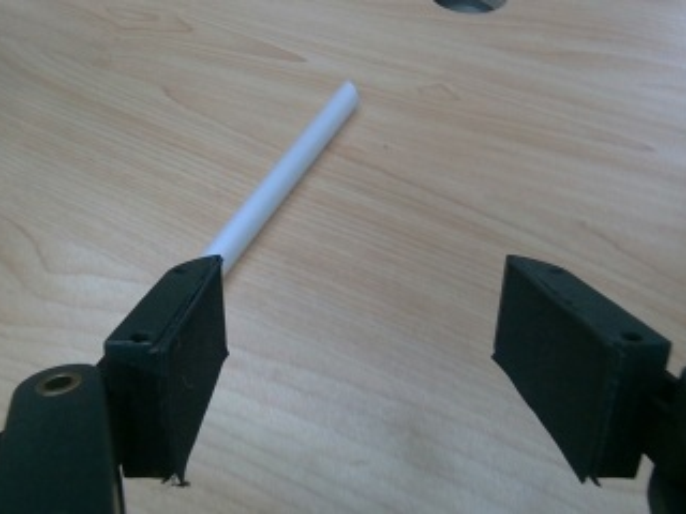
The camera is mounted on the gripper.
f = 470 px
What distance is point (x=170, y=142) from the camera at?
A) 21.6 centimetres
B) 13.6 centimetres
A
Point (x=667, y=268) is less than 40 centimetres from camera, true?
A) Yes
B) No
A
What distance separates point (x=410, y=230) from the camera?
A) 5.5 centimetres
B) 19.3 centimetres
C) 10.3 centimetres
B
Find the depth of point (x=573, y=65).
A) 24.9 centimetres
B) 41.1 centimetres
A
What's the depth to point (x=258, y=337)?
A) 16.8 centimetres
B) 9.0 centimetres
A
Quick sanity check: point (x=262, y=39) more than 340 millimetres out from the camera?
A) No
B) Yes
A
